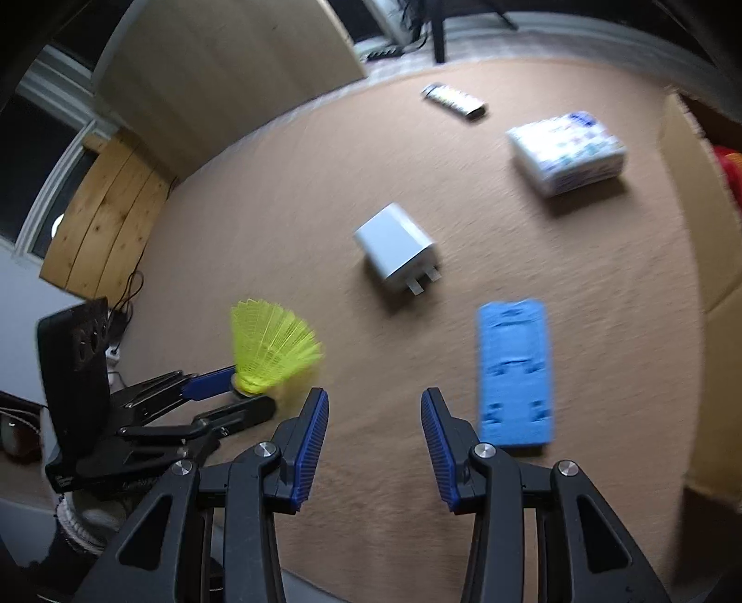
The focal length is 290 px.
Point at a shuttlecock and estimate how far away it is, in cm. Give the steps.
Pixel: (273, 344)
Endpoints: (275, 304), (278, 386)
Size in pixels = √((278 − 275)² + (386 − 304)²) = 82 px
Physical size ≈ 5.4 cm
Distance = focal length × physical size ÷ size in pixels = 290 × 5.4 ÷ 82 = 19.1 cm
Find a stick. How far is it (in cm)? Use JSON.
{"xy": [454, 100], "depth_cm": 19.5}
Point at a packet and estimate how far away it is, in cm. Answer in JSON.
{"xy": [565, 151], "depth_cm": 11.8}
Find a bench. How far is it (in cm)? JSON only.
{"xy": [279, 208], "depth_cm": 26.8}
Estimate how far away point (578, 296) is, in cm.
12.4
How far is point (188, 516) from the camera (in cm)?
4.8
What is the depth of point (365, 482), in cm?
14.9
